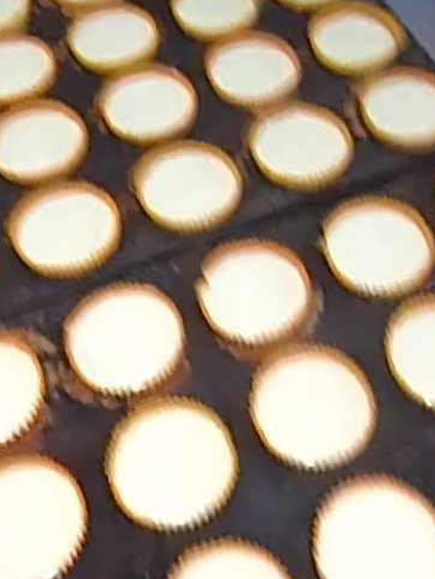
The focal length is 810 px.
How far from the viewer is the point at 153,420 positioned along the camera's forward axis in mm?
521

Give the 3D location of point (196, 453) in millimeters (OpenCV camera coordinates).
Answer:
(-12, 100, 513)

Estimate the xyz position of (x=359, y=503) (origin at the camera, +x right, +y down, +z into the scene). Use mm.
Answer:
(83, 124, 482)

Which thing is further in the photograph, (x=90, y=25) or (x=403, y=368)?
(x=90, y=25)

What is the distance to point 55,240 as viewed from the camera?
610 mm

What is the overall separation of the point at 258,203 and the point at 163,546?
25.4 centimetres

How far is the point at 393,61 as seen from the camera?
685mm

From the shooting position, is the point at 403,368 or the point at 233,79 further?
the point at 233,79

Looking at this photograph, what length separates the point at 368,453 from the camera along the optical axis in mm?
504

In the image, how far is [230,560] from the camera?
0.473 m

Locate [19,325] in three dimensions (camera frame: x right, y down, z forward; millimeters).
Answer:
(-135, 24, 566)

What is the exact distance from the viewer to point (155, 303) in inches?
22.23

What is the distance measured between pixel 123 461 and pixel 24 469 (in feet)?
0.201

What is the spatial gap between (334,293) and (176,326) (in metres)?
0.111

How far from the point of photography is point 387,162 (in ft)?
2.060

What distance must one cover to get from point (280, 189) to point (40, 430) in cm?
24.7

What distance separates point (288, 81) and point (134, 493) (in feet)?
1.192

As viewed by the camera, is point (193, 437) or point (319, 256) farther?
point (319, 256)

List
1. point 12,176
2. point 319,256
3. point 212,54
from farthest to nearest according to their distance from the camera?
point 212,54, point 12,176, point 319,256

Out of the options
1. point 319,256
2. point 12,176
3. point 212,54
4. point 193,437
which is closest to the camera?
point 193,437

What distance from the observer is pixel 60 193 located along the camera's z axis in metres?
0.633

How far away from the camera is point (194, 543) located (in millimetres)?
483

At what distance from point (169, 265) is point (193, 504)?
0.176 m
